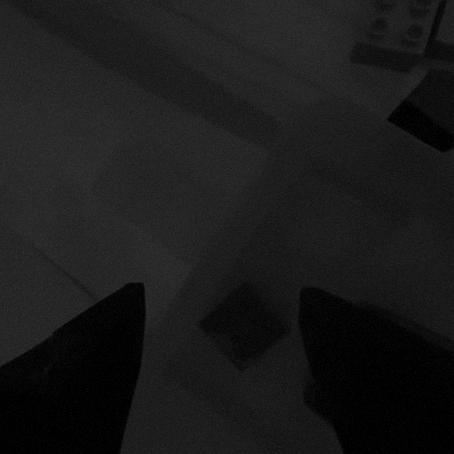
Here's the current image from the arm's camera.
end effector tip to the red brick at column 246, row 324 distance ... 9.9 cm
